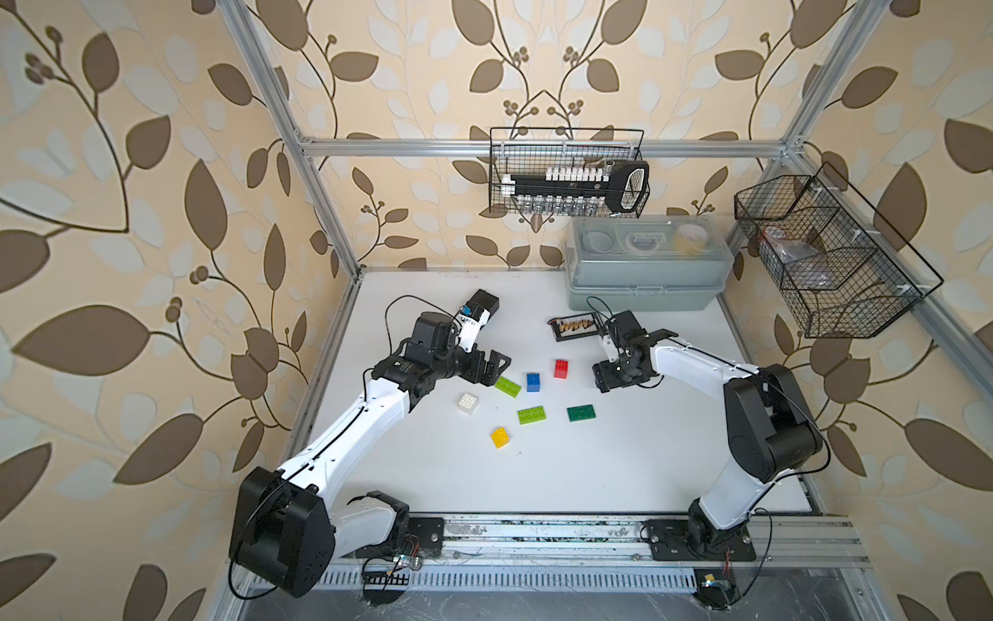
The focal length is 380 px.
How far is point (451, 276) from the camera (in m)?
1.22
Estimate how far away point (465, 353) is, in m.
0.72
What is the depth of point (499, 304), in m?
1.13
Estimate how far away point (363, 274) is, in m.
1.25
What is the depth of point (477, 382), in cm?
71.6
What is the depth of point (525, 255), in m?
1.23
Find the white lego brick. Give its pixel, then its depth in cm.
(467, 403), 90.4 cm
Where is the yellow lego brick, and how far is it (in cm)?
(499, 434), 86.8 cm
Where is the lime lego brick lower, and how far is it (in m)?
(531, 415), 0.916 m
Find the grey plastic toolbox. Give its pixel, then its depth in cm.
(613, 262), 96.0 cm
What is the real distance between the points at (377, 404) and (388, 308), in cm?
20.1
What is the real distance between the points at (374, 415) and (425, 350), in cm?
14.1
